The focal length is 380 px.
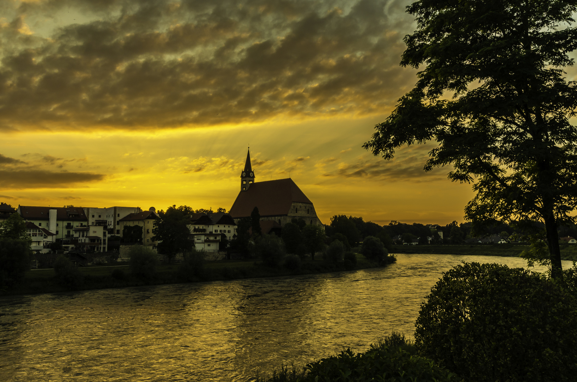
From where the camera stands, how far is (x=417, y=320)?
751 cm

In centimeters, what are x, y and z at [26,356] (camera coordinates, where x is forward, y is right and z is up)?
(1730, -1194, -751)

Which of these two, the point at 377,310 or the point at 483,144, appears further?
the point at 377,310

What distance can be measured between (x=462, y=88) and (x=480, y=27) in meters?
1.76

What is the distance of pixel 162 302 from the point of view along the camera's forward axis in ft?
108

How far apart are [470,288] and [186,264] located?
4785 cm

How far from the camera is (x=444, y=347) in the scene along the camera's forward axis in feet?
22.2

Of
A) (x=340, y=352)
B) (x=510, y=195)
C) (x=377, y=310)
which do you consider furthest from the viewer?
(x=377, y=310)

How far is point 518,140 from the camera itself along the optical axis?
403 inches

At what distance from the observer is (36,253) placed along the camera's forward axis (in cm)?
6644

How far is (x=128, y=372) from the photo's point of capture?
14477 millimetres

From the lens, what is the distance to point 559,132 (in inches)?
399

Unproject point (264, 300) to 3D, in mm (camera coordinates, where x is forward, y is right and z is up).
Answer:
(33438, -2115, -9659)

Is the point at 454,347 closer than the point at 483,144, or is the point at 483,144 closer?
the point at 454,347

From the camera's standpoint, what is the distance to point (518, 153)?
9.77 meters

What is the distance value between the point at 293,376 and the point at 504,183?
337 inches

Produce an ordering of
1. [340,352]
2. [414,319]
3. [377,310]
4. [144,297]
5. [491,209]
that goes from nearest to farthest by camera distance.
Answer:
1. [491,209]
2. [340,352]
3. [414,319]
4. [377,310]
5. [144,297]

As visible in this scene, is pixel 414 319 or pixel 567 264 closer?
pixel 414 319

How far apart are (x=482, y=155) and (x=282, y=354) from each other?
37.7 feet

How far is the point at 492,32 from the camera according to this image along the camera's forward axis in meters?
11.4

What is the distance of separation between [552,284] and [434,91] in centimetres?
766

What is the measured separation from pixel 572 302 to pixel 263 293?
33.9 m

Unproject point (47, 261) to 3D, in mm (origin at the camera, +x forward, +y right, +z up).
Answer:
(58812, -37316, -10861)
